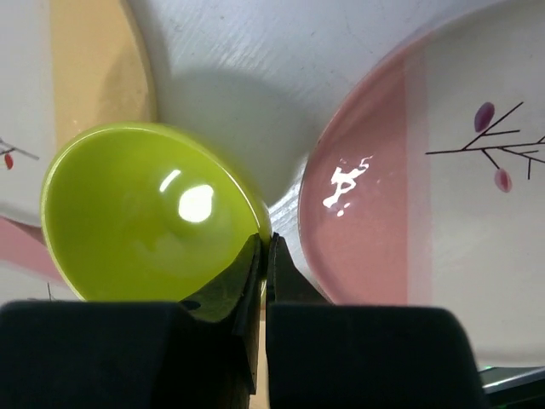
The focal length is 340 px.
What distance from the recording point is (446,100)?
0.145m

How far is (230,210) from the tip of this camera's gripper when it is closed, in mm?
47

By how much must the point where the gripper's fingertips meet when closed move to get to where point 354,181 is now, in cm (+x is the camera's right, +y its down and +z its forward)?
(4.4, -2.9, 2.5)

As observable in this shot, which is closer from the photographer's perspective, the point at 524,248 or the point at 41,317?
the point at 41,317

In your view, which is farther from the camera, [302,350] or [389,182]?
[389,182]

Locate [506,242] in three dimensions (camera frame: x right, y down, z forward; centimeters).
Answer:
(12.0, 2.1, 17.5)

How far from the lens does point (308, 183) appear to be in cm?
18.0

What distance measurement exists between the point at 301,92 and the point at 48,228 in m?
0.139

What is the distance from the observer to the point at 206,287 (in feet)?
0.292

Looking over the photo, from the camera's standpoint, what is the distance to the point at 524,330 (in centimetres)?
20.3

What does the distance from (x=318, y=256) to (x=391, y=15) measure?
0.429 feet

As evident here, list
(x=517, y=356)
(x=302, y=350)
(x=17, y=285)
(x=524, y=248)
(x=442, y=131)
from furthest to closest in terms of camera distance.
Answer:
(x=17, y=285), (x=517, y=356), (x=524, y=248), (x=442, y=131), (x=302, y=350)

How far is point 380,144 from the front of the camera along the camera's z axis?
161mm

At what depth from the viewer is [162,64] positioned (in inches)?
6.56

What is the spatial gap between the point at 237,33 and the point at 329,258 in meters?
0.133

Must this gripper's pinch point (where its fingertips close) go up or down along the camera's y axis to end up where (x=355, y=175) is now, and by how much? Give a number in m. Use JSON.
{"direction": "up", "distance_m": 0.033}

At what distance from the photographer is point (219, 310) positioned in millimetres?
70

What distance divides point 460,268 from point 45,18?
25.5cm

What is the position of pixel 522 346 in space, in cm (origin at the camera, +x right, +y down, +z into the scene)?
(15.3, 9.0, 20.8)

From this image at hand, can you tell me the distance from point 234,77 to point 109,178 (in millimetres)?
82

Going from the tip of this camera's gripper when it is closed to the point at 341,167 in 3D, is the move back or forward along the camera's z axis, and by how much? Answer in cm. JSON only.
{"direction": "forward", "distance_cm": 2.2}

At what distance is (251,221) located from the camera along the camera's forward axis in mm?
176

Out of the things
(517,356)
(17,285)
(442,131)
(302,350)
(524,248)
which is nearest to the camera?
(302,350)

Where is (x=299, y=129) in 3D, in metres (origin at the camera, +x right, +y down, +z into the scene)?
(0.010, -0.038, 0.171)

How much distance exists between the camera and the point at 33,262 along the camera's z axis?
26.8cm

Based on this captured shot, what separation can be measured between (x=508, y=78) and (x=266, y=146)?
0.369 ft
